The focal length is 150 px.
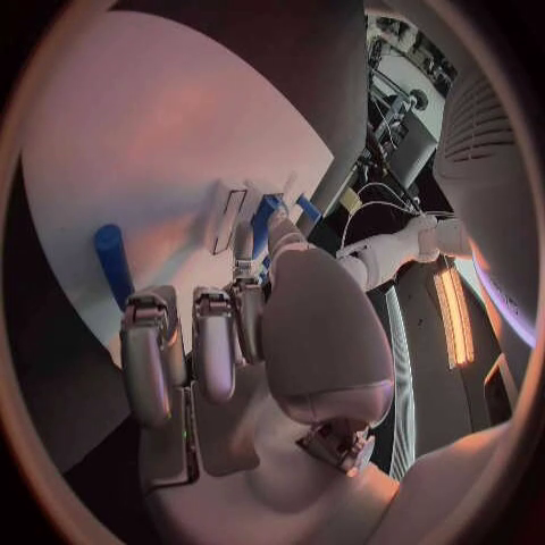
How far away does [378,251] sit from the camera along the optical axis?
1.141ft

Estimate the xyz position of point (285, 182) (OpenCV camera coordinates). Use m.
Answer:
(0.021, -0.093, 0.185)

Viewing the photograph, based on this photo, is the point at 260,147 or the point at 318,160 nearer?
the point at 260,147

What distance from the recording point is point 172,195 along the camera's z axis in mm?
79

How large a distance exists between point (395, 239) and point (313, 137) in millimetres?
369

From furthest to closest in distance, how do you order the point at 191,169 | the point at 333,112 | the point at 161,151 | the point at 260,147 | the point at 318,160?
the point at 318,160 > the point at 333,112 > the point at 260,147 > the point at 191,169 > the point at 161,151

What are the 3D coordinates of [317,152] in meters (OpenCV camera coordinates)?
(0.073, -0.146, 0.201)

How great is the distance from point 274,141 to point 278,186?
0.060 meters

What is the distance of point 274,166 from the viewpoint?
0.478ft

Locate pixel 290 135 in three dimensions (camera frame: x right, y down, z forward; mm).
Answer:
(21, -110, 131)

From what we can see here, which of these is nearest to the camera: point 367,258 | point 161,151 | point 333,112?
point 161,151

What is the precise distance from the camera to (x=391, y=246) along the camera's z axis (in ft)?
1.145

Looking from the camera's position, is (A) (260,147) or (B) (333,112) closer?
(A) (260,147)

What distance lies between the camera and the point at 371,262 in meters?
0.347

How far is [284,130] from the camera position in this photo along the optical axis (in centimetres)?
11.9

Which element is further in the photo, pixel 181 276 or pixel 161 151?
pixel 181 276

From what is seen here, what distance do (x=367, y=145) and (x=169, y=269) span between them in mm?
835

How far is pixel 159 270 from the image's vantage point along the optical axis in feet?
0.342

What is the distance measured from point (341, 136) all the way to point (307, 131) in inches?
6.02

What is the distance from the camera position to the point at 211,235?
0.427ft

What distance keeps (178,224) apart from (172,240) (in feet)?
0.038

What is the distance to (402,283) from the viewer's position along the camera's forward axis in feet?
7.250
